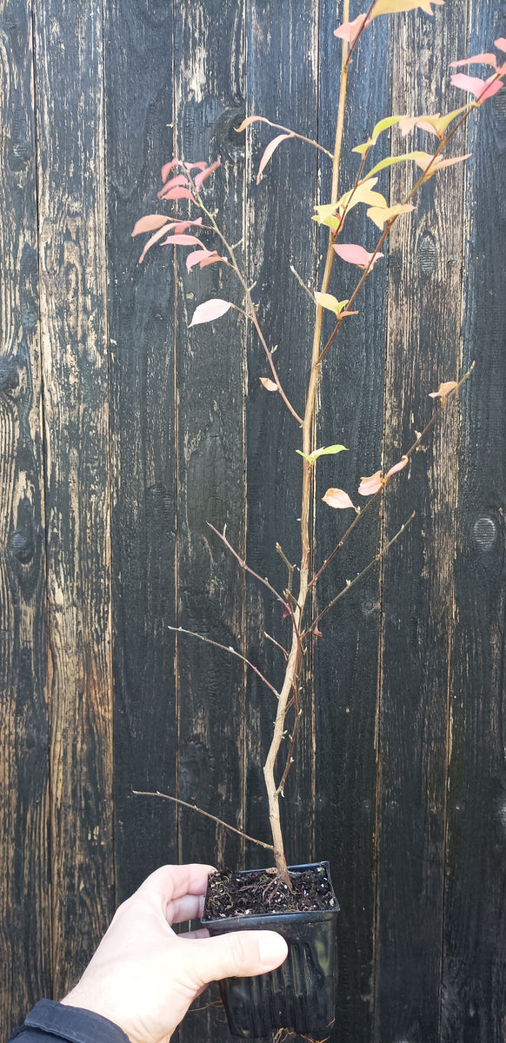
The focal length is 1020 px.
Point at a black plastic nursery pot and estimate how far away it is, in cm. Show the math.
Position in the image: (289, 980)
Edge pixels: (264, 1034), (322, 861)
Size in the image = √((322 − 264)² + (1034 − 861)²) = 182 px
Physical size ≈ 12.6 cm
Distance = focal length × physical size / size in the image = 1020 × 12.6 / 182 = 70.6 cm
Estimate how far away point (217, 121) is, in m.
0.889
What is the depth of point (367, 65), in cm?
88.1
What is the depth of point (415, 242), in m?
0.899
